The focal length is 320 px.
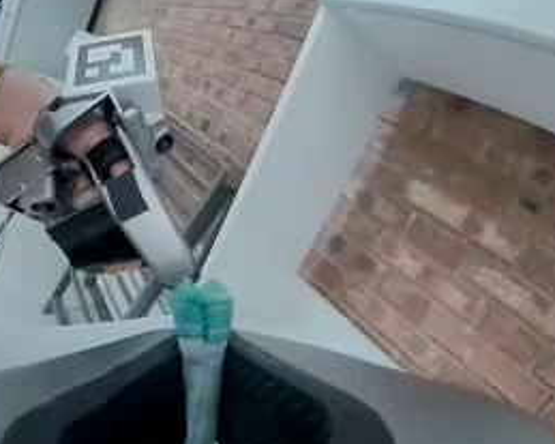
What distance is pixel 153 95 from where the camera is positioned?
0.664 ft

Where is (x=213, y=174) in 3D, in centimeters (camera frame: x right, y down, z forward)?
(-19.1, -14.1, 94.5)

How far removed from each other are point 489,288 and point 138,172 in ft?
1.859

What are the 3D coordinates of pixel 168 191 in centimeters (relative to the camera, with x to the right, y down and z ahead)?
(-38.3, -10.2, 108.5)

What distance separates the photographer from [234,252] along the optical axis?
49.5 centimetres

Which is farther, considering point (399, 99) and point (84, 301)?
point (84, 301)

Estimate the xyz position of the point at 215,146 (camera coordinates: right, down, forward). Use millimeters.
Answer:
(-185, -227, 941)

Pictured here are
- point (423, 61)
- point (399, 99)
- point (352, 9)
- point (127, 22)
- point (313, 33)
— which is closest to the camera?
point (352, 9)

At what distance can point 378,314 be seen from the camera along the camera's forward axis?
2.075 ft

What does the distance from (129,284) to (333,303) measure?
76.3cm

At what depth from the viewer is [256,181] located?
43.7cm

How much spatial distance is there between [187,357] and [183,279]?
8.7 centimetres

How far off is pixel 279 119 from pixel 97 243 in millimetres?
278

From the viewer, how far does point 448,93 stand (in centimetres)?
54.2

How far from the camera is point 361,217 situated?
659mm

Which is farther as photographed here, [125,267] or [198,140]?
[198,140]

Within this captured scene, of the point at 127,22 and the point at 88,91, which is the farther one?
the point at 127,22

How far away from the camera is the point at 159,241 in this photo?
17.9 cm

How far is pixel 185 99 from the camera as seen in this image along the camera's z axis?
1053 mm

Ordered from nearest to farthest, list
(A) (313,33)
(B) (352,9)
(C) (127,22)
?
(B) (352,9)
(A) (313,33)
(C) (127,22)

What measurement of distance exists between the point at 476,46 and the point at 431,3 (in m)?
0.065

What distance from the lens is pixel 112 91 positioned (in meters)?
0.180

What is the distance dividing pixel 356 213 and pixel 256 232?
0.256 m
